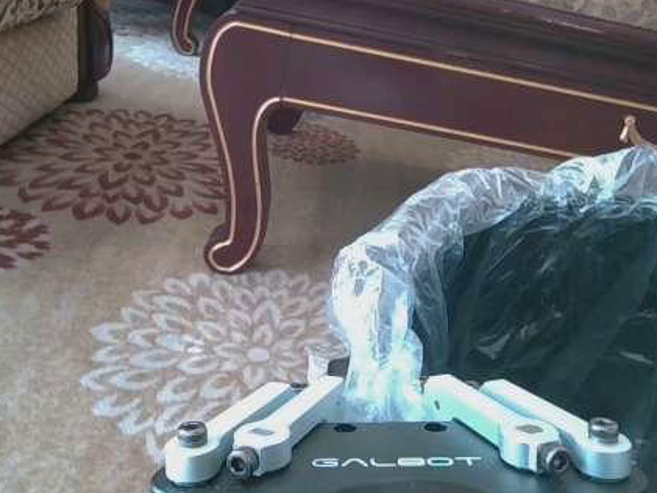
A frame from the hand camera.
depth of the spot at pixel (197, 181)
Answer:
1.3m
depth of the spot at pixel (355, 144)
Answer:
1.6m
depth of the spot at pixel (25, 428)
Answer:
0.7m
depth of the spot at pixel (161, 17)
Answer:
2.4m
